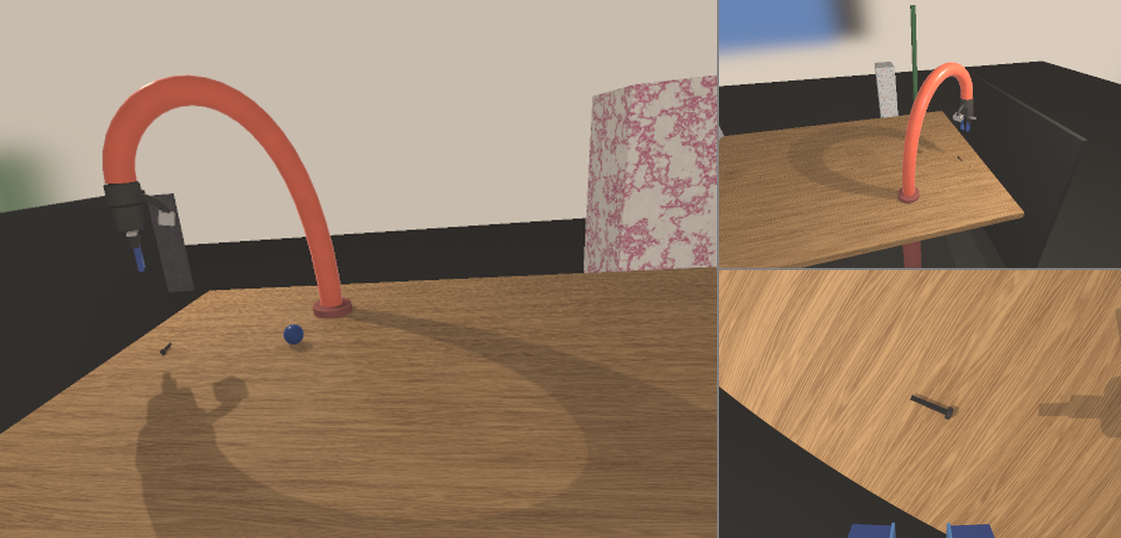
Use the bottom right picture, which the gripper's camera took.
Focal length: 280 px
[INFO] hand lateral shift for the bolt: 1.1 cm right
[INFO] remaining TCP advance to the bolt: 16.5 cm
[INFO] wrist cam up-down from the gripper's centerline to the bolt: 0.9 cm up
